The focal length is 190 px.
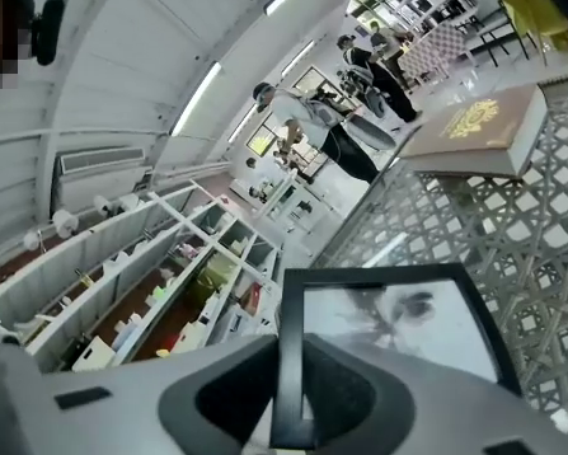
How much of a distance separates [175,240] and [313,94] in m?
2.224

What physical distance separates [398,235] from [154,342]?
82.64 inches

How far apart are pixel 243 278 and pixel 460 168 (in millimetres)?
2819

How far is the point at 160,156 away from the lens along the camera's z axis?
2.846 meters

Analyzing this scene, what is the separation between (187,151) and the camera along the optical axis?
3.900 meters

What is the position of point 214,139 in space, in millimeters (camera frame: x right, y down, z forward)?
(-1704, -2168, 4368)

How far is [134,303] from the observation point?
1588mm

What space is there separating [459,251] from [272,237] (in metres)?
3.416

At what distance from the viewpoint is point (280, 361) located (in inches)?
3.68

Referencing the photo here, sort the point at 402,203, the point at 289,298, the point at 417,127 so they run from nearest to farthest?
the point at 289,298
the point at 402,203
the point at 417,127

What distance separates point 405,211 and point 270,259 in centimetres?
272.6

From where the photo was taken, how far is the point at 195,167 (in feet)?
13.247

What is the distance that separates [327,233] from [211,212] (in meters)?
1.970

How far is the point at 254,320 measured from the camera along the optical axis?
5.139 feet

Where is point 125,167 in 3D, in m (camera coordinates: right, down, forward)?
(-2.130, -0.837, 2.127)

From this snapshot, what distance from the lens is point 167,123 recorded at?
2.646 m

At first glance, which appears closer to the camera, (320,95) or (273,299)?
(320,95)

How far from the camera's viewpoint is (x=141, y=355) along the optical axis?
1257 mm

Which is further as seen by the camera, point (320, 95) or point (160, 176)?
point (160, 176)

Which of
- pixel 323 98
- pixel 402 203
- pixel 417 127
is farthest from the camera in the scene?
pixel 323 98

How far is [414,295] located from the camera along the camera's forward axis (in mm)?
112

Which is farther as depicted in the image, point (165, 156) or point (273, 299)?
point (165, 156)

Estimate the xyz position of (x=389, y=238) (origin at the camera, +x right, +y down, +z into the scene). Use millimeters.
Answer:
(172, 16, 288)
